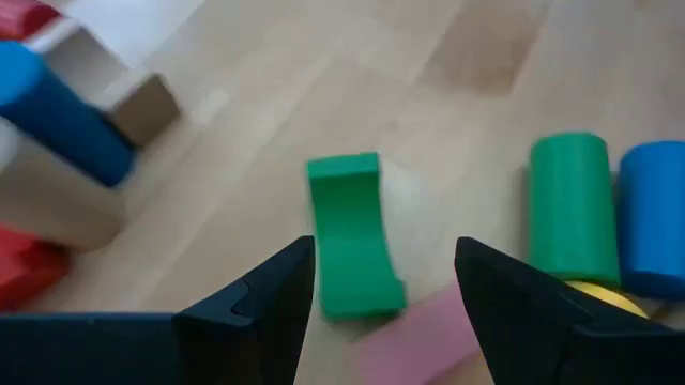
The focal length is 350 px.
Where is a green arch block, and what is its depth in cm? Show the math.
Location: (352, 235)
Opposite edges: (348, 155), (364, 319)
Apparent span = √((364 − 348)² + (319 − 155)²) = 165 px
Actual span ≈ 6.4 cm
Distance = focal length × actual span ÷ apparent span = 350 × 6.4 ÷ 165 = 13.6 cm
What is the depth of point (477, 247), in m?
0.10
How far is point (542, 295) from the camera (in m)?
0.07
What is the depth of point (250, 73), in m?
0.19
